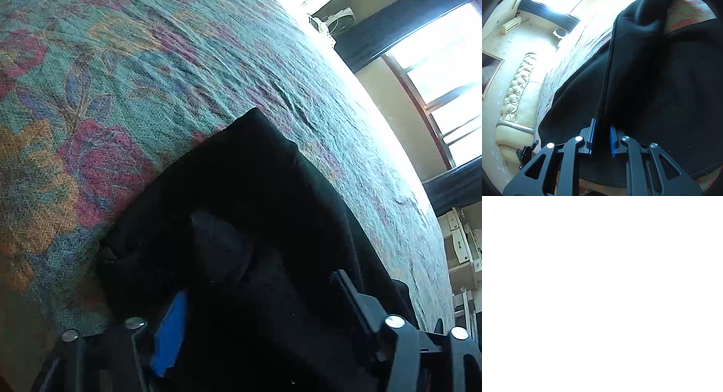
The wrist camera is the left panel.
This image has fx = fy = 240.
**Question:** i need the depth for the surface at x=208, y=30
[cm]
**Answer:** 26.1cm.

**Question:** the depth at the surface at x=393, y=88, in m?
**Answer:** 2.321m.

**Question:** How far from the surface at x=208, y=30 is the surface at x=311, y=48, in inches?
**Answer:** 22.2in.

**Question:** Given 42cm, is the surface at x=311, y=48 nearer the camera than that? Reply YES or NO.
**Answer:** NO.

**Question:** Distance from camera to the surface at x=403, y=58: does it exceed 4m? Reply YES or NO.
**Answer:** NO.

